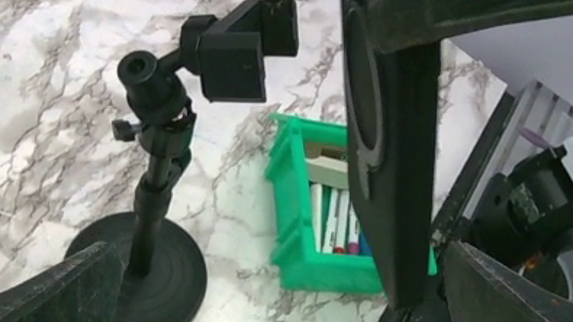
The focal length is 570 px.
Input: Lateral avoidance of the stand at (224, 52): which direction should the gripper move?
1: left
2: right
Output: 2: right
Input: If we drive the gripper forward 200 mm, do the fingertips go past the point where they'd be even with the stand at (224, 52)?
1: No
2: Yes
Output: 2: Yes
